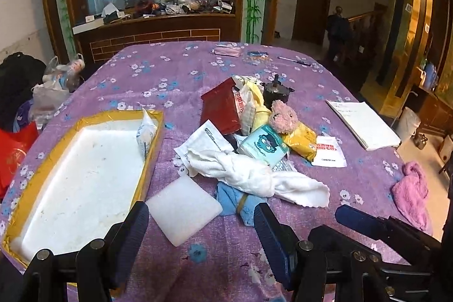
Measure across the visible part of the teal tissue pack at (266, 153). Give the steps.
Real size ≈ 5.6 cm
Endpoints: (250, 134), (276, 165)
Size in the image = √((276 − 250)² + (165 − 134)²) = 40 px
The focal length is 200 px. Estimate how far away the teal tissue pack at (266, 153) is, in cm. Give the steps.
Distance = focal length × real size / size in the image = 200 × 5.6 / 40 = 28.0 cm
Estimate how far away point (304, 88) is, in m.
0.49
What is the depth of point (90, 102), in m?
0.43
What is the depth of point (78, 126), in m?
0.34
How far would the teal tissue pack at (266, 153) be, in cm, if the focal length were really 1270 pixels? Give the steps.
Distance = focal length × real size / size in the image = 1270 × 5.6 / 40 = 177.8 cm
